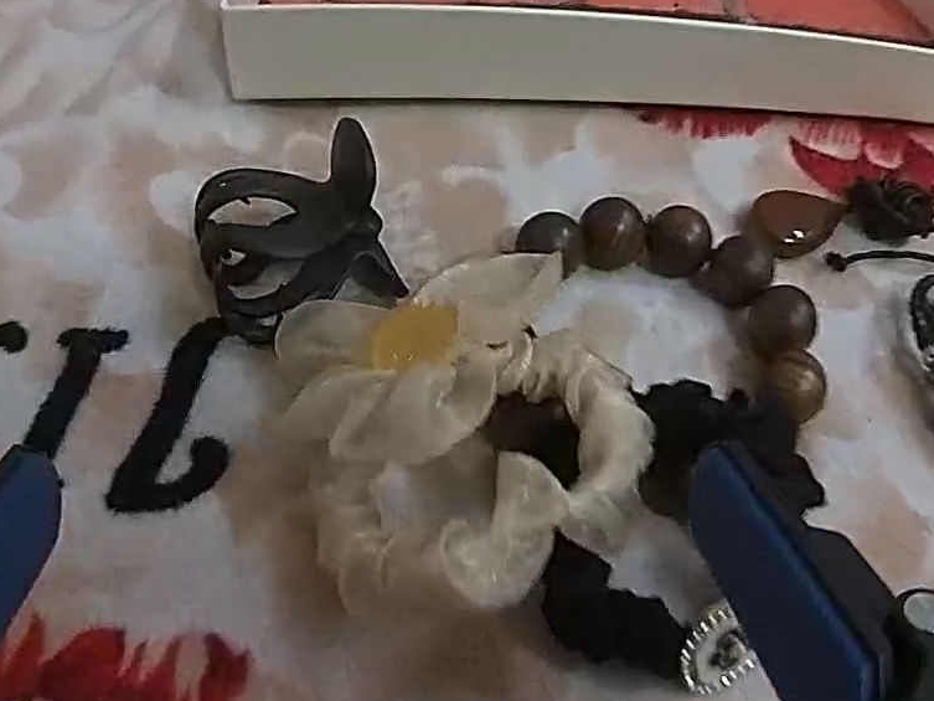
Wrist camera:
depth reading for the cream flower scrunchie near <402, 385>: 137 millimeters.
the cream flower scrunchie near <402, 385> width across: 63 millimeters.
